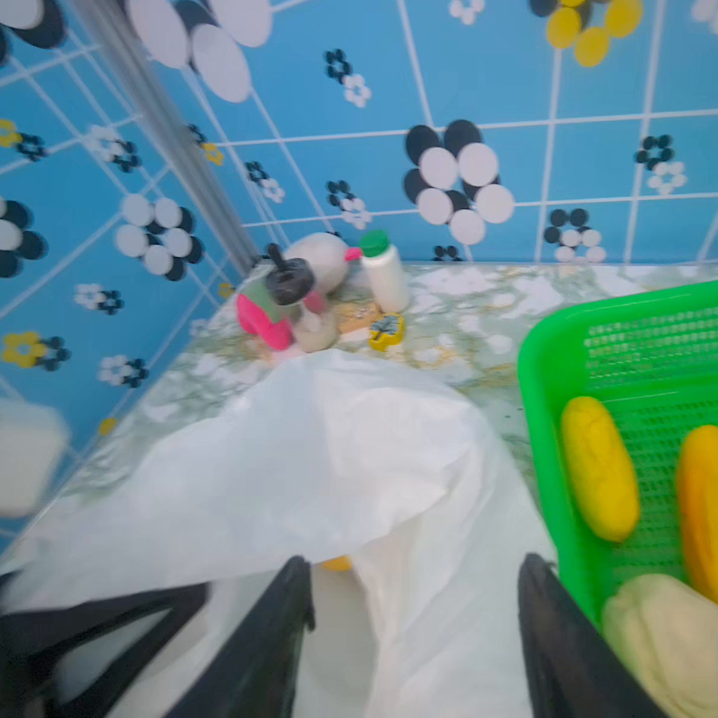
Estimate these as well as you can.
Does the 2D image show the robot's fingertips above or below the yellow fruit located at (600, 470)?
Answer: below
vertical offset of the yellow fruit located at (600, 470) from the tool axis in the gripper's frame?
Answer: down by 13.6 centimeters
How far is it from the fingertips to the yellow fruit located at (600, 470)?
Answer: 27.9 centimeters
